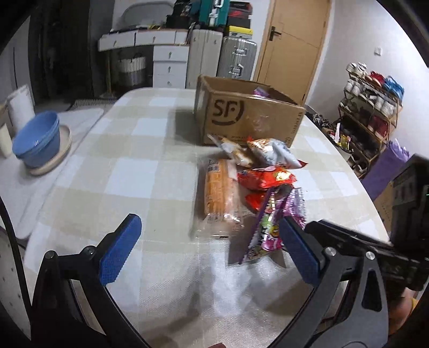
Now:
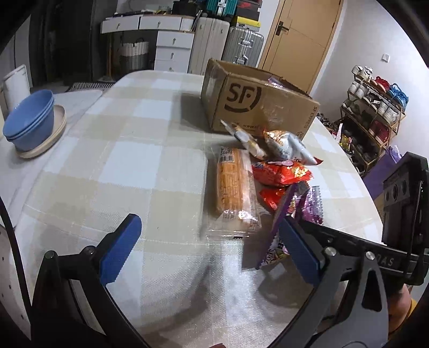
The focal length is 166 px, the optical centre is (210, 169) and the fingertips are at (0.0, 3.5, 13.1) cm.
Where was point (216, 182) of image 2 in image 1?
[204, 189]
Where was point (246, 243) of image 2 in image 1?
[232, 242]
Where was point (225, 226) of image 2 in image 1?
[210, 227]
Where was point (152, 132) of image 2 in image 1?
[149, 148]
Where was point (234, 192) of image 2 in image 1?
[218, 197]
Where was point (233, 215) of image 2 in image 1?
[217, 217]
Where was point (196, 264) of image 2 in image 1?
[187, 261]
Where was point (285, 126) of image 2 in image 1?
[272, 133]
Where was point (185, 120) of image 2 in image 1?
[179, 135]
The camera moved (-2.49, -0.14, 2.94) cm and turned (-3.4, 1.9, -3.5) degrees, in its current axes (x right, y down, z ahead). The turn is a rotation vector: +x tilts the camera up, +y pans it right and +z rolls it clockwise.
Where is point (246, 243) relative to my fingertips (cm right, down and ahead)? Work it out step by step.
In image 1: (232, 242)
Lens distortion: too large to triangulate
Estimated depth ≈ 17.0 cm
Right of the camera ≈ 4.1 cm
Down from the camera ≈ 8.4 cm
From the fingertips = (right, down, depth) − fingertips = (4.1, 8.4, 17.0) − (0.0, 3.5, 13.1) = (4.1, 4.9, 3.9) cm
Between the fingers? no
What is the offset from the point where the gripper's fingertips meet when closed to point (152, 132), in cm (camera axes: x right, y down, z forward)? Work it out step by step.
In image 1: (149, 148)
Lens distortion: small
With the camera's turn undone = (149, 148) rotated by (3.4, -1.9, 3.5) degrees = (144, 134)
Parallax in x = 144 − 152 = -8 px, too small to triangulate
Estimated depth ≈ 26.8 cm
Right of the camera ≈ -10.0 cm
Down from the camera ≈ -6.2 cm
From the fingertips = (right, down, depth) − fingertips = (-10.0, -6.2, 26.8) − (0.0, 3.5, 13.1) = (-10.0, -9.7, 13.7) cm
Between the fingers? no
